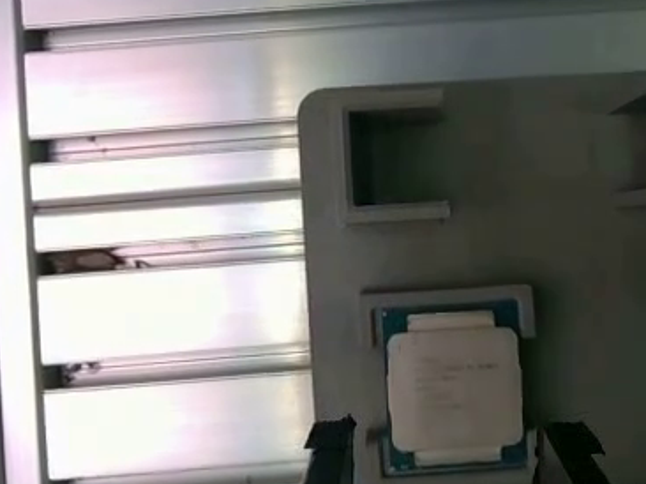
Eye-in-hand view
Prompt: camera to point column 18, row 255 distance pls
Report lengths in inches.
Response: 10.3 in.

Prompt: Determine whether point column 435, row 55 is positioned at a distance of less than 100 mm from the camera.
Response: No.

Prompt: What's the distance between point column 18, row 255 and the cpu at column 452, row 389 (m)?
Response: 0.158 m.

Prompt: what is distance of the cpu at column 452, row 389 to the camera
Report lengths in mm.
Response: 227 mm.

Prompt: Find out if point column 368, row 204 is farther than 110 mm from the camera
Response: Yes.

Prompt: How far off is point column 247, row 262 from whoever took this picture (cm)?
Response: 25.2 cm.

